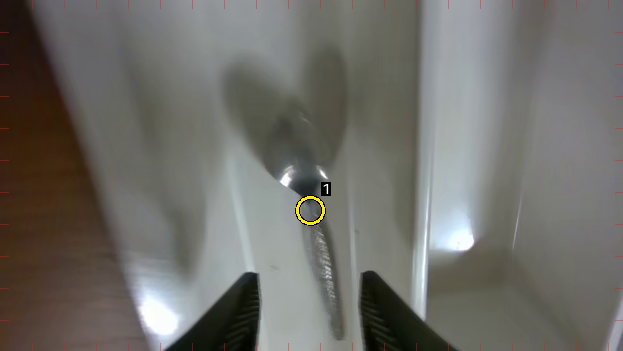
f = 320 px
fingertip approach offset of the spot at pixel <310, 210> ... 5.6 cm
